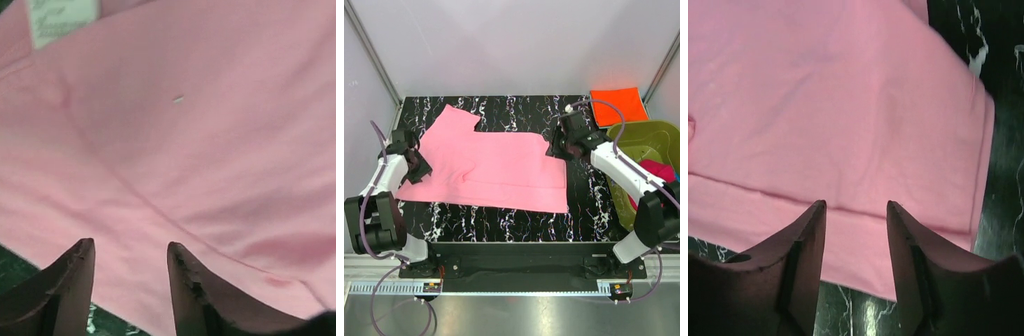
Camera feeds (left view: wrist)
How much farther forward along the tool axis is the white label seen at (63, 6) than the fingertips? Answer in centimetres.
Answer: Approximately 9.1 centimetres.
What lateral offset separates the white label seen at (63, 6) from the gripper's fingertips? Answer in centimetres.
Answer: 3.2 centimetres left, roughly.
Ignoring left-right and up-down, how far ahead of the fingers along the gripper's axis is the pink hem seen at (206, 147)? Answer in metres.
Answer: About 0.071 metres.
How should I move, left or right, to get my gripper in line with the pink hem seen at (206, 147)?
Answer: Easy: right.
